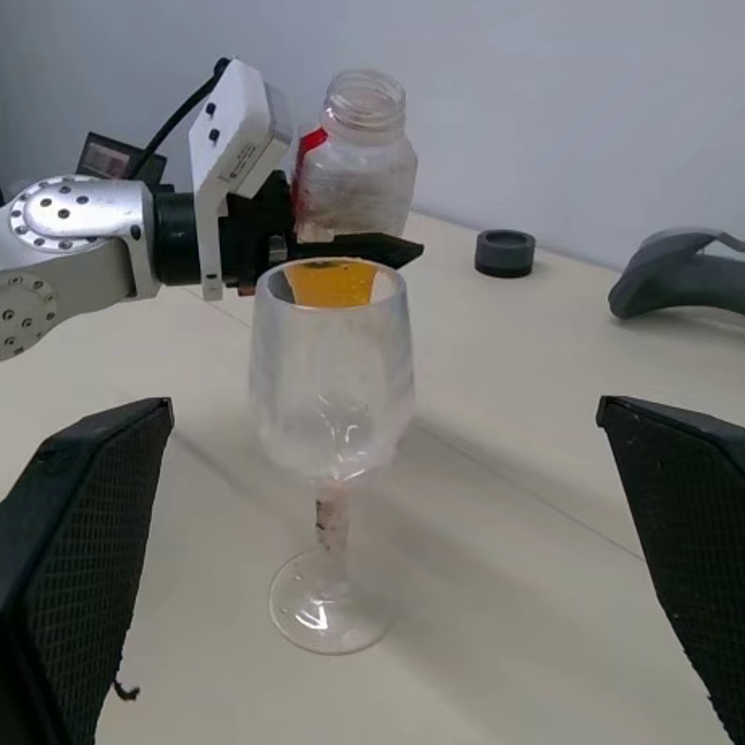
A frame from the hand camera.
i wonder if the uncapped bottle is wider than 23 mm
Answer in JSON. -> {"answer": true}
